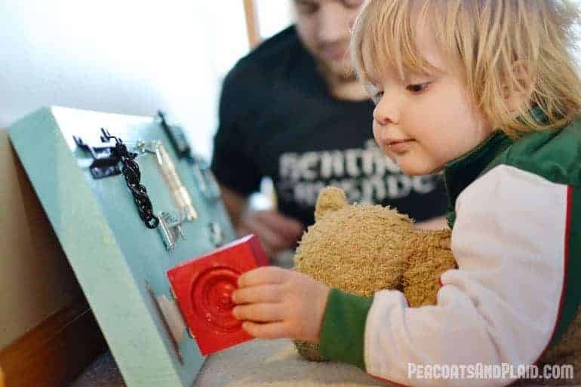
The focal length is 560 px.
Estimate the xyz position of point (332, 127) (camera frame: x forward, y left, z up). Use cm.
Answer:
(122, -9, 15)

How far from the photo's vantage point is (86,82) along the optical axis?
889 millimetres

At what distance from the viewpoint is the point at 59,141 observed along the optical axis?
593 mm

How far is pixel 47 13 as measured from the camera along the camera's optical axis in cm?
80

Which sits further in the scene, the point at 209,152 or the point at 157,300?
the point at 209,152

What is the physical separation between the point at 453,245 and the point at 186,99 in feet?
3.66

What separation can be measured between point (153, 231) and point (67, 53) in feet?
1.06

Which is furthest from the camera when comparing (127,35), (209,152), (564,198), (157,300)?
(209,152)

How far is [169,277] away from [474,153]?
1.13 feet

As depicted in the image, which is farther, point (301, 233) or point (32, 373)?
point (301, 233)

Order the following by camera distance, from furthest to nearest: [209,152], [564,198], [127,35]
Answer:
[209,152] → [127,35] → [564,198]

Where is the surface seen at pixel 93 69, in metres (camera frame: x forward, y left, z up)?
(0.93, 0.33, 0.21)

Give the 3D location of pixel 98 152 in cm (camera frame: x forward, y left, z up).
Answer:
(65, 22, 5)

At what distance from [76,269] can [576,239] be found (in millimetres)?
487

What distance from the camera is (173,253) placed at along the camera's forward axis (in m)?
0.76

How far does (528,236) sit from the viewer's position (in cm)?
49

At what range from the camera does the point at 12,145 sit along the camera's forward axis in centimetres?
62

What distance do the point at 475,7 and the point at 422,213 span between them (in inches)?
24.6

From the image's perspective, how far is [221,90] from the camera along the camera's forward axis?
133 cm

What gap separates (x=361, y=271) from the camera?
0.62 meters

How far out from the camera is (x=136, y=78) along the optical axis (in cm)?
115

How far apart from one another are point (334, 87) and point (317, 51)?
91 mm

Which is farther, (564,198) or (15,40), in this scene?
(15,40)
